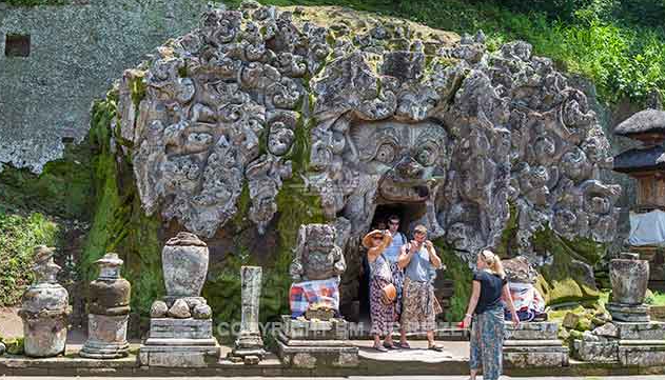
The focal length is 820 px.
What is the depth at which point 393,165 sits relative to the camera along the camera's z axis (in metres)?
12.5

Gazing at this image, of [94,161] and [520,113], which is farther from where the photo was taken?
[94,161]

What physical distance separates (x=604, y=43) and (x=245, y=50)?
1709 cm

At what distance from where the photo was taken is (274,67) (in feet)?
40.8

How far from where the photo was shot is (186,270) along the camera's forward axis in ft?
32.2

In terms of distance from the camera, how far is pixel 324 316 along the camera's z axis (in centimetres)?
993

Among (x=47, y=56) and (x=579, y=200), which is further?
(x=47, y=56)

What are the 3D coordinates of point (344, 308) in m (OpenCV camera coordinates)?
(0.18, 1.90, 13.18)

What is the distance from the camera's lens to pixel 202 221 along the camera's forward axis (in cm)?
1195

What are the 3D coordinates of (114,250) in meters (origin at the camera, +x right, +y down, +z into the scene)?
(-3.46, 0.95, 13.03)

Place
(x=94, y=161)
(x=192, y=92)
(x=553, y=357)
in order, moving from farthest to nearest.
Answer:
(x=94, y=161) > (x=192, y=92) > (x=553, y=357)

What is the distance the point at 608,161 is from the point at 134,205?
800cm

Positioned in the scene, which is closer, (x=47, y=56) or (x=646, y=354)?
(x=646, y=354)

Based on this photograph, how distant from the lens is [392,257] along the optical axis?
37.0ft

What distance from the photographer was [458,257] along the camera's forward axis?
13.0m

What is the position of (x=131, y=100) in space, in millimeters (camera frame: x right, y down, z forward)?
(-3126, -1391, 12767)

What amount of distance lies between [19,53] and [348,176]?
32.2 ft

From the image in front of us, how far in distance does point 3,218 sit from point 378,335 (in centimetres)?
821

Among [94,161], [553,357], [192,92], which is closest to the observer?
[553,357]

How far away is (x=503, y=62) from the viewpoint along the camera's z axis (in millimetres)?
13345

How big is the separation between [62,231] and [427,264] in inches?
314

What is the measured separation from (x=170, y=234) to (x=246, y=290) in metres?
2.65

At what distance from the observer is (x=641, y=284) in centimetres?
1059
